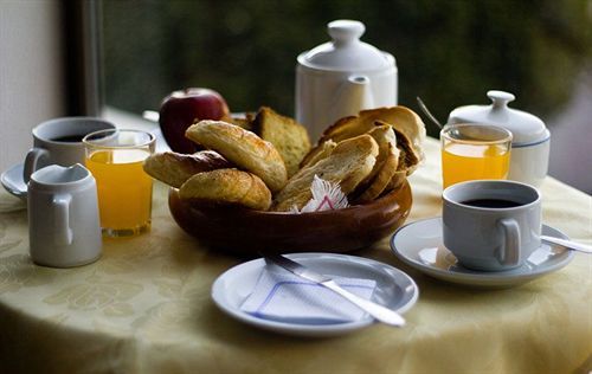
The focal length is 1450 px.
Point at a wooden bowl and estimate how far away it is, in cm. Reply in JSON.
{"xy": [294, 225], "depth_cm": 129.7}
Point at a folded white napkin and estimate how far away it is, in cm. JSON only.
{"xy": [303, 298], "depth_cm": 121.8}
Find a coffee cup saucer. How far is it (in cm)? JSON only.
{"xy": [448, 269], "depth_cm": 128.6}
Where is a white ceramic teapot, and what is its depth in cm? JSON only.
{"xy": [342, 78], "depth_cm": 162.5}
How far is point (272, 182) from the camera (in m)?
1.358
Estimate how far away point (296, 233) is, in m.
1.299
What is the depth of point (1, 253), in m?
1.348
